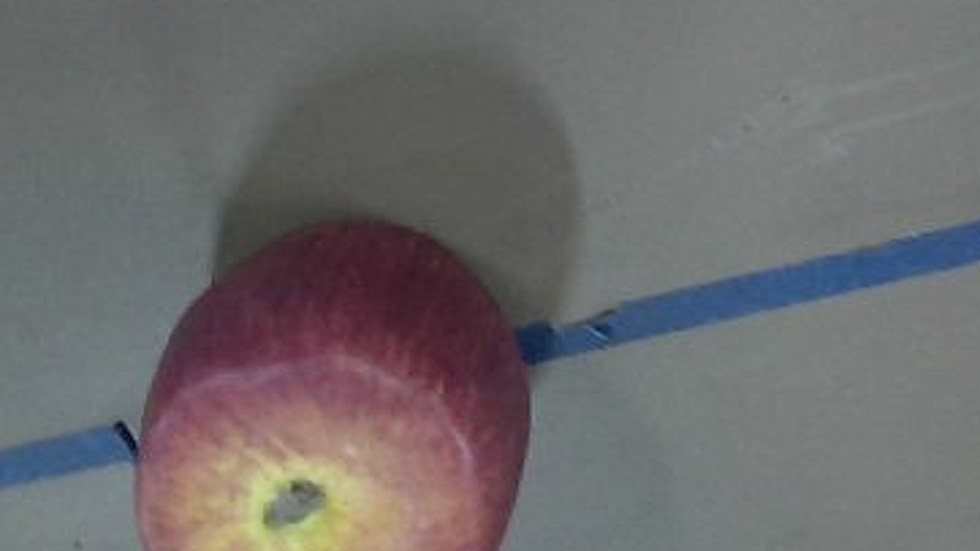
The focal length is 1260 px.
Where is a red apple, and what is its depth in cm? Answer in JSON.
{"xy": [337, 400], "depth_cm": 21.6}
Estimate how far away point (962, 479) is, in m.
0.29
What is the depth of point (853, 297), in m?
0.27
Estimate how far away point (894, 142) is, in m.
0.26
